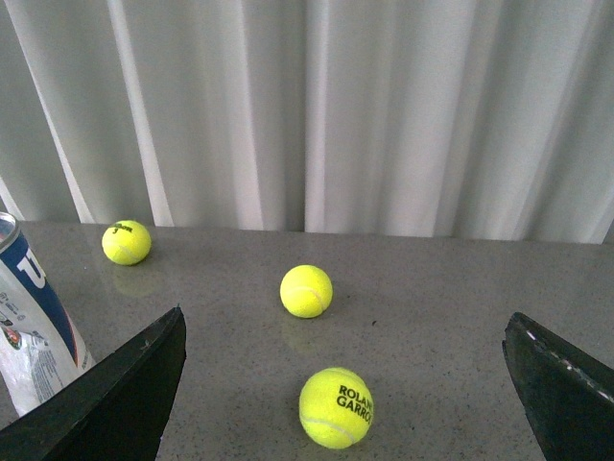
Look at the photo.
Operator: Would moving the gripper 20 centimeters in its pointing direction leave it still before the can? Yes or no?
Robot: No.
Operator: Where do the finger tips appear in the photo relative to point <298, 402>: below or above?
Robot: Above.
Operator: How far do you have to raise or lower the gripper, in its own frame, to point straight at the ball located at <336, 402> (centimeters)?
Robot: Down: 22.0 centimeters.
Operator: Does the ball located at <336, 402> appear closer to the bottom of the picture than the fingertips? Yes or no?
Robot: Yes.
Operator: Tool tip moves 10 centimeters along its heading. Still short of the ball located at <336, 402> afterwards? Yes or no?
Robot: Yes.
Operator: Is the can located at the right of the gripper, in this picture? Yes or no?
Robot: No.
